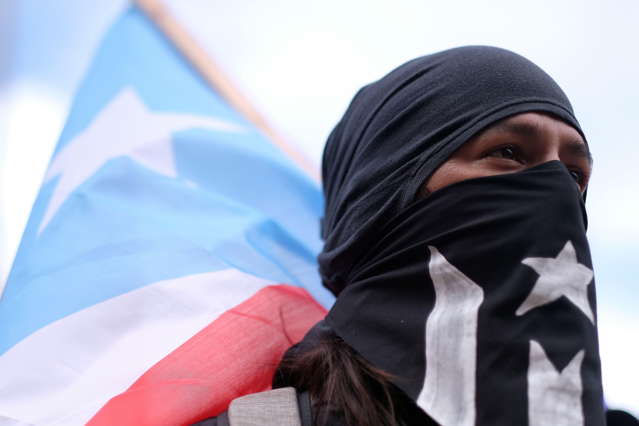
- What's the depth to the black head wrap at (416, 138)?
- Close to 39.6 cm.
